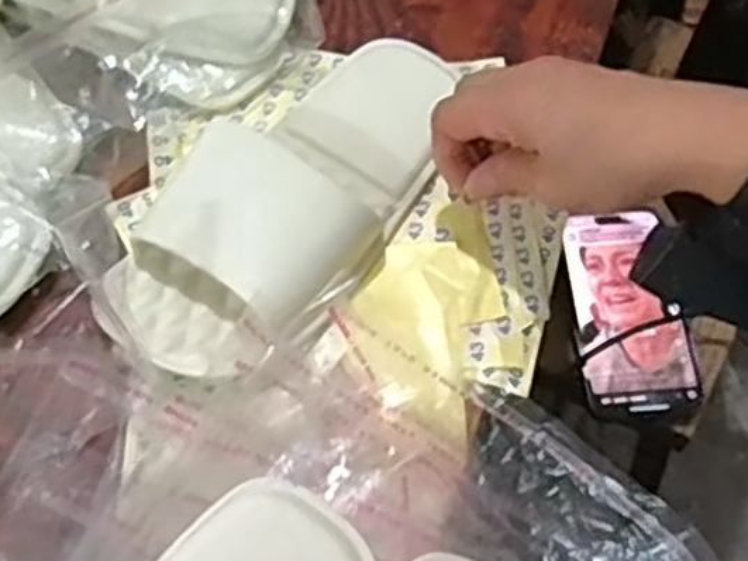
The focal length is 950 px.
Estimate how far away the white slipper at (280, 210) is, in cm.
46.8
